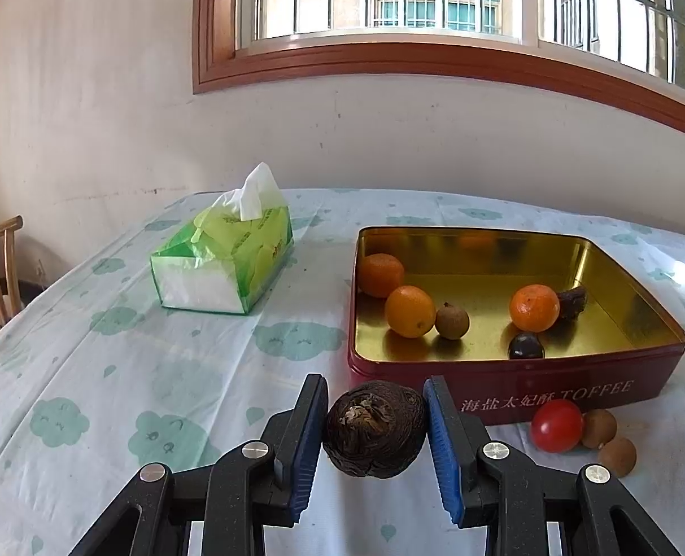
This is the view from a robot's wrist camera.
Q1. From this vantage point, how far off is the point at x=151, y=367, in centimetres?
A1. 22.5 cm.

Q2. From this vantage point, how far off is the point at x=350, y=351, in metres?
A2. 0.166 m.

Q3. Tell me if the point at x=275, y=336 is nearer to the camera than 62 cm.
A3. Yes.

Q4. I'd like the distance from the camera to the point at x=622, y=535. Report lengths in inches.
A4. 1.5 in.

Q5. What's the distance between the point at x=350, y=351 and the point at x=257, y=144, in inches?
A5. 27.5 in.

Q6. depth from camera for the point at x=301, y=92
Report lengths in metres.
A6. 0.660 m.

